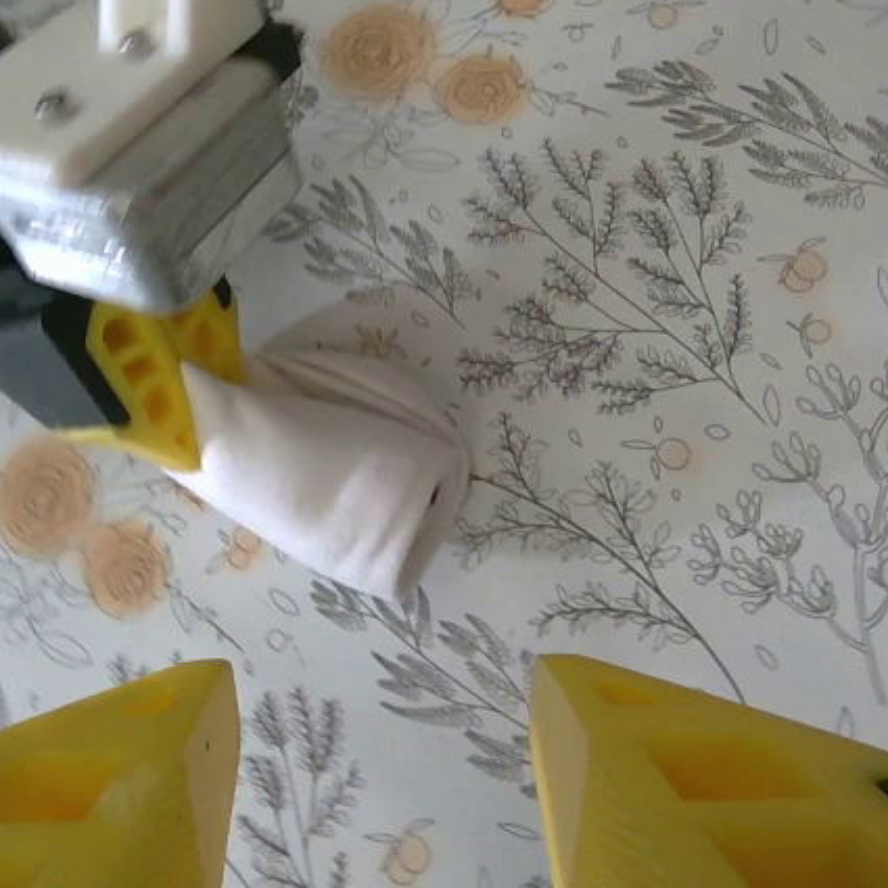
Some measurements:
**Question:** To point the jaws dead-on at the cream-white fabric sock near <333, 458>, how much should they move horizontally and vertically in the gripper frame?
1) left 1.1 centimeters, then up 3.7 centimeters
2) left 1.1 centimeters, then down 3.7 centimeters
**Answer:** 2

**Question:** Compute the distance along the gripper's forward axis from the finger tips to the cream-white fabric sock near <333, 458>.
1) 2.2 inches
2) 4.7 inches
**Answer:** 2

